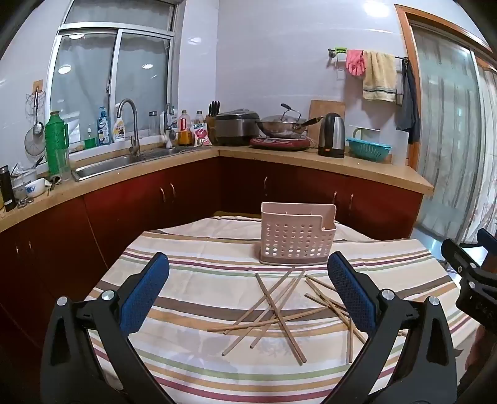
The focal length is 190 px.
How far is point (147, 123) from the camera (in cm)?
131.0
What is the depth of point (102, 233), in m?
0.60
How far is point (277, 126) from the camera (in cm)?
102.9
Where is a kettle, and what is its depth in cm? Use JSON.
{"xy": [332, 134], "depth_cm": 83.2}
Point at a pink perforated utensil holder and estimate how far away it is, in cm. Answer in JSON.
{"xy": [297, 233], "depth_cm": 41.5}
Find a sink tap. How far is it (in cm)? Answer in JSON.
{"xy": [135, 142], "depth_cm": 102.6}
